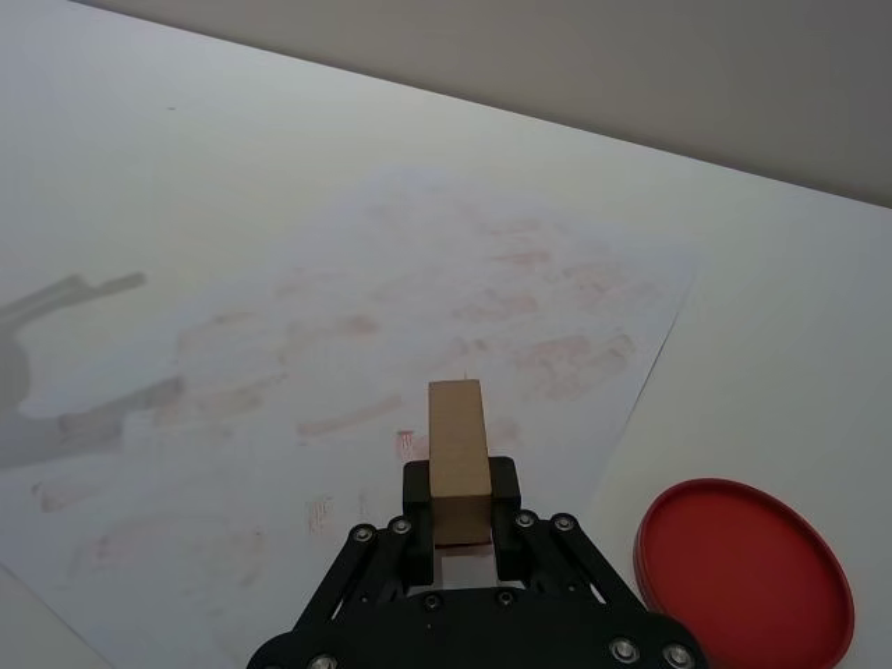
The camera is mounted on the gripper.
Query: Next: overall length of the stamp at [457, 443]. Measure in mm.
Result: 54 millimetres
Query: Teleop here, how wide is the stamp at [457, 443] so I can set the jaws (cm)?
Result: 1.9 centimetres
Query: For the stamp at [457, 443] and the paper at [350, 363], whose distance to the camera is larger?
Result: the paper
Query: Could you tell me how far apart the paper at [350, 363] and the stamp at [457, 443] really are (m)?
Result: 0.091 metres
